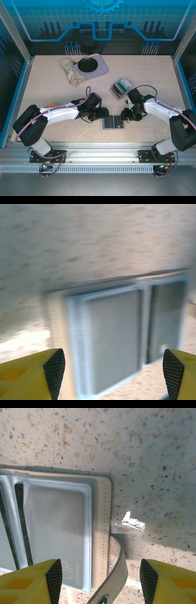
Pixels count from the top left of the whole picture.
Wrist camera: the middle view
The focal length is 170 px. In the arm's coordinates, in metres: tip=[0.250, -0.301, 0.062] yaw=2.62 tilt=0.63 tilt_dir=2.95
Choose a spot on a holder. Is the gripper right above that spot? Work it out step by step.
Holder: pixel (119, 335)
Where the gripper would land: (78, 324)
Error right in the image ≈ 0.040 m
Error up in the image ≈ -0.021 m
Image right, in the arm's axes = (cos(yaw), sin(yaw)) = (cos(2.62), sin(2.62)) = (-0.867, 0.498)
Image up, in the arm's axes = (-sin(yaw), cos(yaw)) = (-0.498, -0.867)
Move = error right × image right + error up × image up = 0.040 × (-0.867, 0.498) + (-0.021) × (-0.498, -0.867) = (-0.024, 0.038) m
Target = tip + move = (0.250, -0.301) + (-0.024, 0.038) = (0.226, -0.263) m
Length of the move = √((-0.024)² + 0.038²) = 0.045 m
Lined up (within 0.02 m)? 0.045 ≥ 0.02, so no
